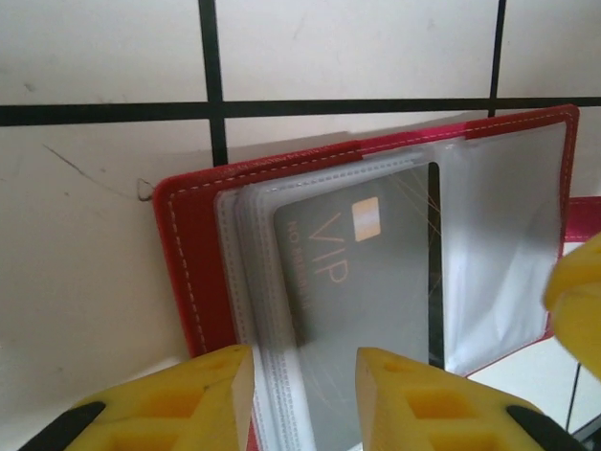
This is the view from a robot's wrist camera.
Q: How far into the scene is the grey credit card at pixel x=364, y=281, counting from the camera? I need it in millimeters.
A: 108 millimeters
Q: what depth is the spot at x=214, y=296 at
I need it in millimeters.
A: 93 millimeters
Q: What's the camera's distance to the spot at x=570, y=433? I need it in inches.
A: 9.2 inches
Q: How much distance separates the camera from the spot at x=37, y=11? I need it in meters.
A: 0.071 meters
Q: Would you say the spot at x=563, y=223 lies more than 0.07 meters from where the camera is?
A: yep
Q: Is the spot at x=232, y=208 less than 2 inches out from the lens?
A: nope
